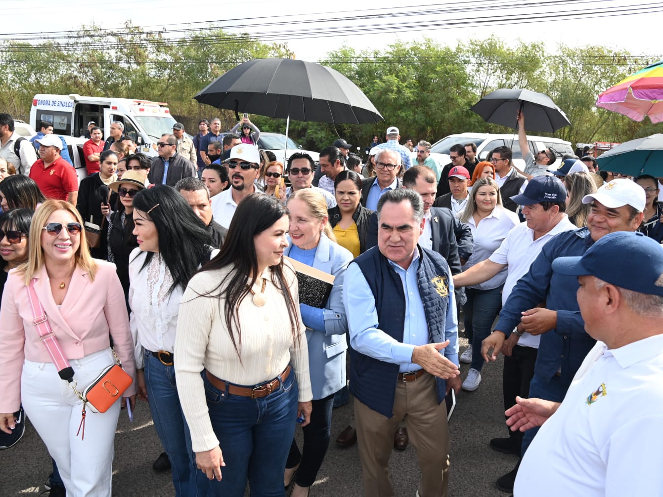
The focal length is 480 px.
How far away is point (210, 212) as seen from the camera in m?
3.95

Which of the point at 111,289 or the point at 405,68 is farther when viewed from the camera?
the point at 405,68

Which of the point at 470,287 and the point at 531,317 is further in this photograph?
the point at 470,287

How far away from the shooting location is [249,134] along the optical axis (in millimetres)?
10938

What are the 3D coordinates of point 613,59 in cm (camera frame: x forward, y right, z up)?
(2421, 1406, 942)

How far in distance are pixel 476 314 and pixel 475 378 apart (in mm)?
609

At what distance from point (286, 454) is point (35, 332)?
1486 mm

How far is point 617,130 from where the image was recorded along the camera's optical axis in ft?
78.3

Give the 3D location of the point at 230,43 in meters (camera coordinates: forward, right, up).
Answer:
(32.10, -6.73, 13.67)

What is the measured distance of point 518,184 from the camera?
6506 mm

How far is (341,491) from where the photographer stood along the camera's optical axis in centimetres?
326

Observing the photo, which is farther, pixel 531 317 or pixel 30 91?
pixel 30 91

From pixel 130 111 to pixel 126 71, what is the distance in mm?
23433

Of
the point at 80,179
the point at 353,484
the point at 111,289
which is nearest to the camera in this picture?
the point at 111,289

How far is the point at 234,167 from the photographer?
15.9 ft

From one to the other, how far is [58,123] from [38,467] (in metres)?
13.6

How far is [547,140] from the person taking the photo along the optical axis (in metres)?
15.9

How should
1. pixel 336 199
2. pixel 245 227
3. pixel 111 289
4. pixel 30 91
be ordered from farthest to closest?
pixel 30 91 > pixel 336 199 > pixel 111 289 > pixel 245 227

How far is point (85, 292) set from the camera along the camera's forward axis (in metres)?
2.68

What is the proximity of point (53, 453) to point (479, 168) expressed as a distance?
18.0 ft

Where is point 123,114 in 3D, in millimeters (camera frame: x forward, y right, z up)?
(13038, -5644, 3648)

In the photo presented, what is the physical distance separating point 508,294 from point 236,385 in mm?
2181

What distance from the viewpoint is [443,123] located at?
80.4ft
